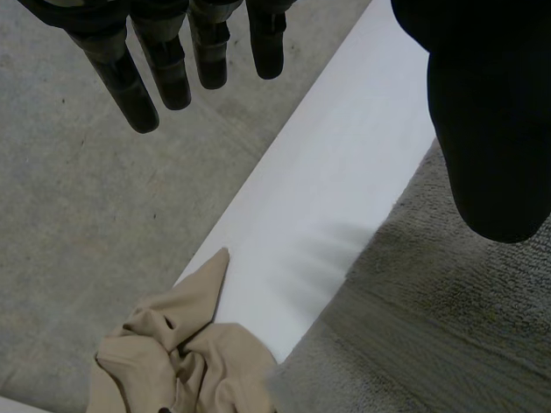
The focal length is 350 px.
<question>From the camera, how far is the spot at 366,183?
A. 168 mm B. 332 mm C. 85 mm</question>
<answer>B. 332 mm</answer>
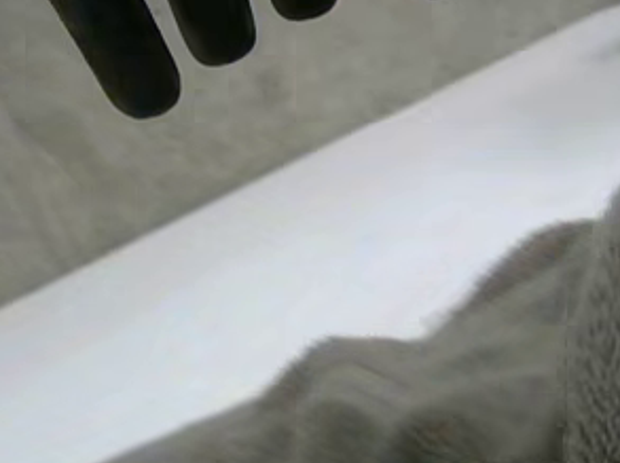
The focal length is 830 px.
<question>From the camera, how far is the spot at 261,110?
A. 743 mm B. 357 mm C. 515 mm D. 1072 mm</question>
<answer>A. 743 mm</answer>
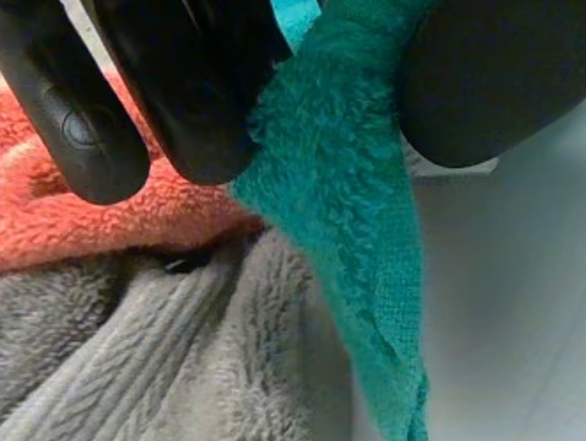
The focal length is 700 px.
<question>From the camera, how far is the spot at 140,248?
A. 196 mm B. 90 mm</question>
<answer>A. 196 mm</answer>
